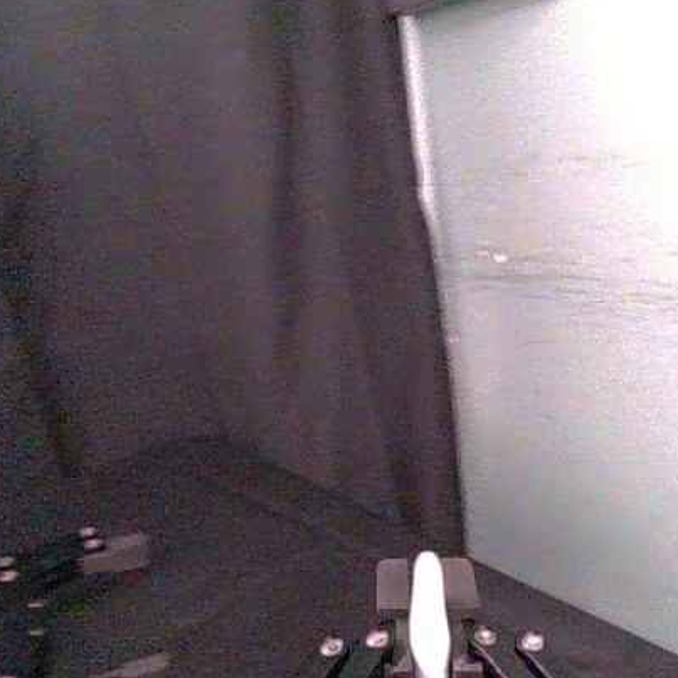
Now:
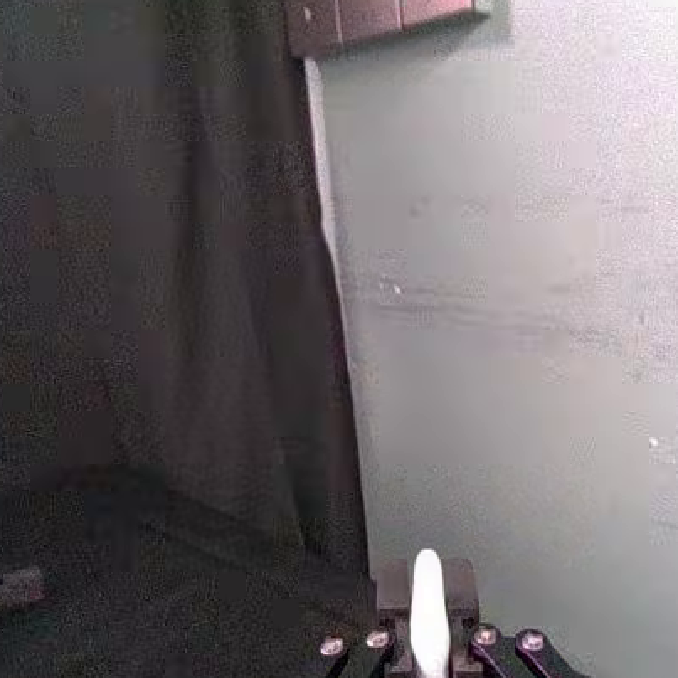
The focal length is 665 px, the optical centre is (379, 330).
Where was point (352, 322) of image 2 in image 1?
[451, 294]
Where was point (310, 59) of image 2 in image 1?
[407, 16]
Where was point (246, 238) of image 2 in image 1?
[342, 208]
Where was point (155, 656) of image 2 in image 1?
[256, 629]
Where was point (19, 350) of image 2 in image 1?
[122, 323]
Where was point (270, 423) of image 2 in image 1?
[366, 398]
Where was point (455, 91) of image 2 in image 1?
[564, 39]
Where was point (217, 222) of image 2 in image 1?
[313, 192]
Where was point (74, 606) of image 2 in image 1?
[177, 575]
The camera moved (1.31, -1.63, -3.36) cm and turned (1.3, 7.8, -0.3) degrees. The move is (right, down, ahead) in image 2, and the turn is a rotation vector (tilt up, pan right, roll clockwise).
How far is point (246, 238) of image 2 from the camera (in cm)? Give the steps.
Match in image 1: (342, 208)
Lens distortion: small
Without the rotation = (342, 208) rotated by (-1.3, -7.8, 0.3) degrees = (251, 221)
Parallax in y = 221 - 238 = -17 px
Pixels from centre = 221 - 330 = -109 px
Depth = (focal length × move down - pixels from centre × move ahead) / parallax = (665 × (-1.63) - (-109) × (-3.36)) / (-17) = (-1083.95 - 366.24) / (-17) = -1450.19 / (-17) = 85.3 cm
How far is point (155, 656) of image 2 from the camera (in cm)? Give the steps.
Match in image 1: (256, 629)
Lens distortion: small
Without the rotation = (256, 629) rotated by (-1.3, -7.8, 0.3) degrees = (156, 658)
Parallax in y = 658 - 656 = 2 px, too small to triangulate
Estimated depth ≈ 48.3 cm
